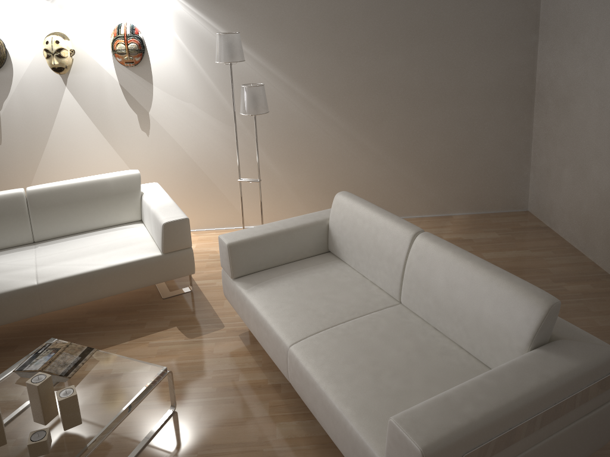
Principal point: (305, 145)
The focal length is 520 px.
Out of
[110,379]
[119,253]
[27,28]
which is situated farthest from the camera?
[27,28]

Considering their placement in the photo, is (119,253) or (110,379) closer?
(110,379)

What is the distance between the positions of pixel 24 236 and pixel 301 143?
2.12 meters

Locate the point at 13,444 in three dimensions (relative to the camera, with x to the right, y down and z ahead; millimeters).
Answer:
(-1089, 1123, 1953)

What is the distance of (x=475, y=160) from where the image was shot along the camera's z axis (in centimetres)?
446

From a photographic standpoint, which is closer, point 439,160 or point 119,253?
point 119,253

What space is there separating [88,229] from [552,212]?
11.5 feet

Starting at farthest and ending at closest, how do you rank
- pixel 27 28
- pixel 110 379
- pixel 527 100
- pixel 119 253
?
pixel 527 100 > pixel 27 28 > pixel 119 253 > pixel 110 379

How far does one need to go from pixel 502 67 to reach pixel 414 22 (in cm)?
83

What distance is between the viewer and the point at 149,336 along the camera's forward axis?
3012mm

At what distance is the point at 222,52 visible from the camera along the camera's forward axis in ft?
11.6

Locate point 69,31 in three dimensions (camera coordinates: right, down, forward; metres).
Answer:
(-1.82, -0.88, 4.04)

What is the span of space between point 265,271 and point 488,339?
1.28 metres

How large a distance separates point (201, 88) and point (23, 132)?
1.48m

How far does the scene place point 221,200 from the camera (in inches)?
174

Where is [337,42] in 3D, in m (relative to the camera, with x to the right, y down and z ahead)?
(0.26, -0.82, 4.16)

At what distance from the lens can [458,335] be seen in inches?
84.8

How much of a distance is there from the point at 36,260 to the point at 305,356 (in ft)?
6.21

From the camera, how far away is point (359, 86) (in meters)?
4.25

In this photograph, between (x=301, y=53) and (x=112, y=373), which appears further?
(x=301, y=53)

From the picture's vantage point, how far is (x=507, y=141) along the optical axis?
4.43m

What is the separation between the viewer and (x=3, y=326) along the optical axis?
125 inches

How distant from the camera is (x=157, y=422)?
7.76 feet
